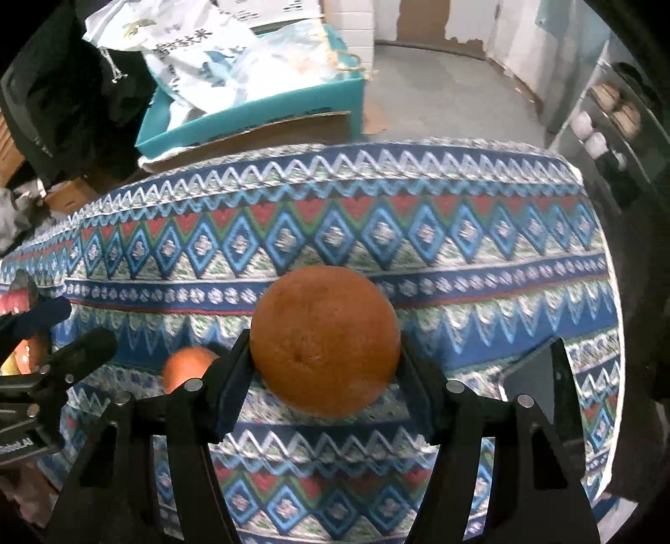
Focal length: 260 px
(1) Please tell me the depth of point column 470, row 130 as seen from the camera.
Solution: Its depth is about 705 millimetres.
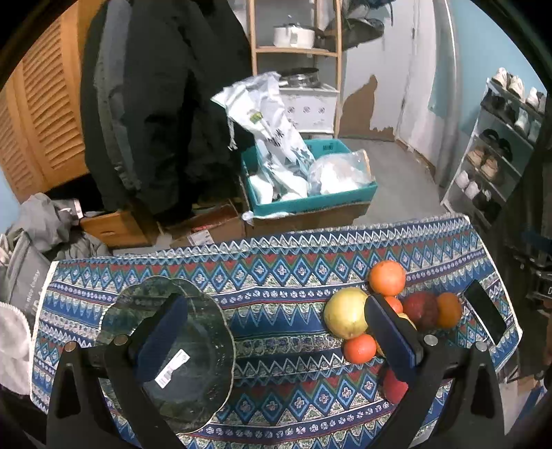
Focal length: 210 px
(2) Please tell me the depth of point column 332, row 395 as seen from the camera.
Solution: Its depth is about 211 millimetres.
